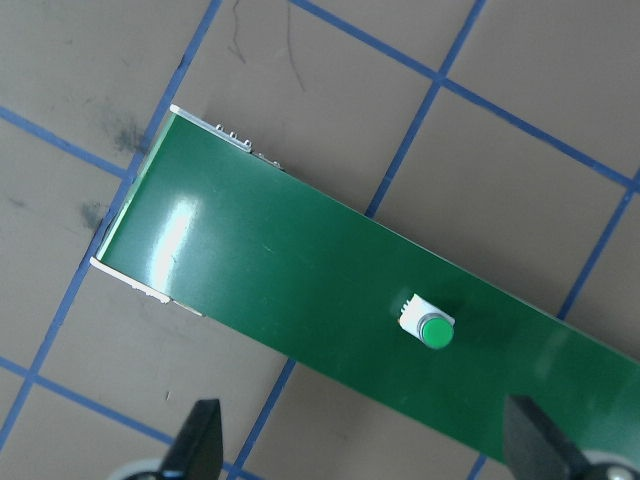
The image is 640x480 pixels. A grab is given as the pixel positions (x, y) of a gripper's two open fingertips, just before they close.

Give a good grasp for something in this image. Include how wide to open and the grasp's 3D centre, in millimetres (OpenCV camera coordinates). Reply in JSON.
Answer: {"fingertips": [[417, 348], [446, 302]], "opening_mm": 49, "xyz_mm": [94, 78, 410]}

